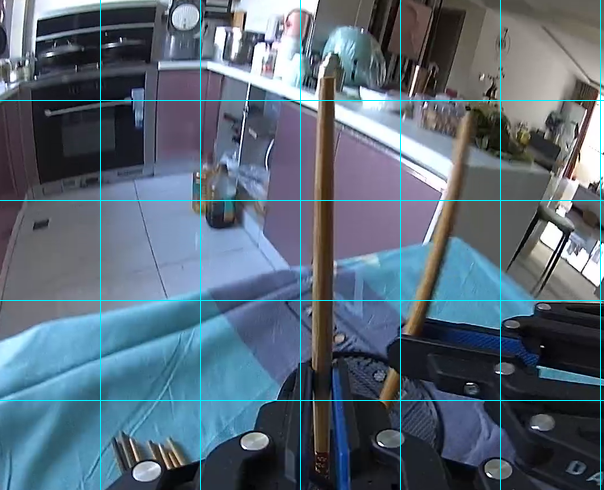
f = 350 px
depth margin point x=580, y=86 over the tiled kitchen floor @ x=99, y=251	2.48 meters
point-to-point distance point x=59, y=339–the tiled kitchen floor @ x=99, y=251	1.48 meters
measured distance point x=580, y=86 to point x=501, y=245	5.66 meters
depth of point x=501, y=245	1.05 meters
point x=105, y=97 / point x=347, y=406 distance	2.34 meters
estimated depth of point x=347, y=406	0.09 meters
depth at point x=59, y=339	0.28 meters
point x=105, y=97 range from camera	1.81 meters
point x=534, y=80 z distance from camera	4.05 meters
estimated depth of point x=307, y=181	1.21 meters
